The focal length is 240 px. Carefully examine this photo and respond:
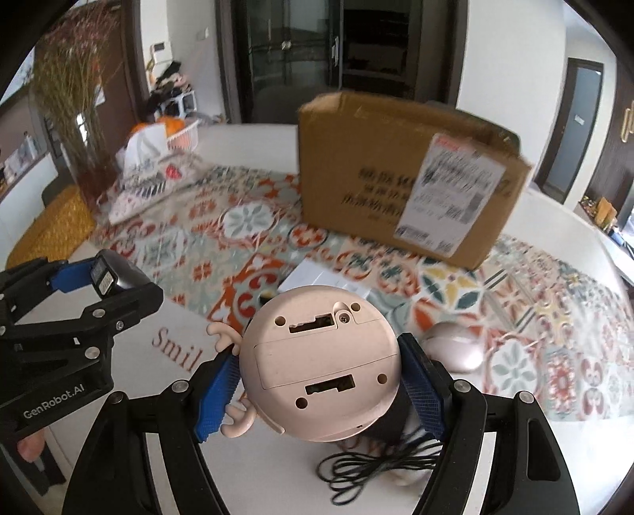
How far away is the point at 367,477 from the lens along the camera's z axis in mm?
116

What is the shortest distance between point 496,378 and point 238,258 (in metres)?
0.313

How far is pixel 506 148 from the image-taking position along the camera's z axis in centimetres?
19.4

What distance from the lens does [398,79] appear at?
2234mm

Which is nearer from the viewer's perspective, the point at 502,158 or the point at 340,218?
the point at 502,158

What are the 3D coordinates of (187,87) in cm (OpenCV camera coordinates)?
(-105.7, -147.4, 129.7)

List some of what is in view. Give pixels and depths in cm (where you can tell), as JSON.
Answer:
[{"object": "round pink figure toy", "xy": [319, 367], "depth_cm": 8.7}, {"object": "black cable", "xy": [373, 462]}, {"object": "open cardboard box", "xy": [396, 190], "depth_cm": 22.6}, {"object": "patterned cloth", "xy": [246, 246], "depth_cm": 29.2}]

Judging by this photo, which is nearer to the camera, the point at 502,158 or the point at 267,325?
the point at 267,325

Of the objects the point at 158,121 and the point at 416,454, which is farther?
the point at 158,121

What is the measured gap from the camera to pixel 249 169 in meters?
0.432

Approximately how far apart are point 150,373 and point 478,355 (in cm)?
30.8

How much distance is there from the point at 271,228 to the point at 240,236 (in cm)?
4.2

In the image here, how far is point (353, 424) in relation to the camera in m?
0.079

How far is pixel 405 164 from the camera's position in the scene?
20.2 cm

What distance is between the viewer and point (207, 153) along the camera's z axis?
51.2 centimetres

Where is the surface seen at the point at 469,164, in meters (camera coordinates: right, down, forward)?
(0.135, -0.098, 0.175)

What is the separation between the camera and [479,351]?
0.174 meters

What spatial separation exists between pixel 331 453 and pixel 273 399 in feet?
0.395
